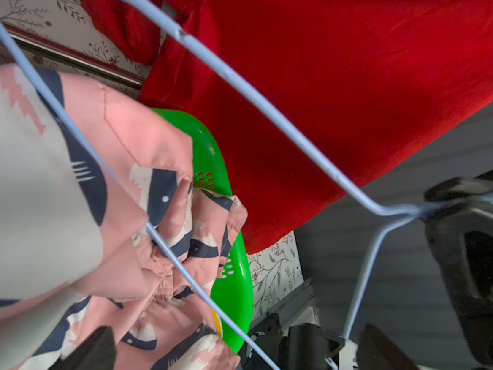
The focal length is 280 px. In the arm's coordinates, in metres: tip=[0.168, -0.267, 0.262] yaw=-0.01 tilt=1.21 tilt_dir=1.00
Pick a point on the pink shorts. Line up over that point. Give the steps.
Pink shorts: at (5, 198)
Going straight down, the gripper lands at: (61, 333)
Offset right in the image ~ -0.060 m
Offset up in the image ~ 0.041 m
Image right, in the arm's axes = (cos(yaw), sin(yaw)) = (cos(-0.01), sin(-0.01)) = (1.000, -0.010)
Image up, in the arm's axes = (-sin(yaw), cos(yaw)) = (0.010, 1.000)
Move = offset right * image right + offset up * image up = -0.060 * (1.000, -0.010) + 0.041 * (0.010, 1.000) = (-0.060, 0.042) m
New position = tip + move = (0.168, -0.267) + (-0.060, 0.042) = (0.108, -0.225) m
Distance to move = sqrt((-0.060)**2 + 0.042**2) = 0.073 m
Already lined up (within 0.02 m)? 0.073 >= 0.02, so no
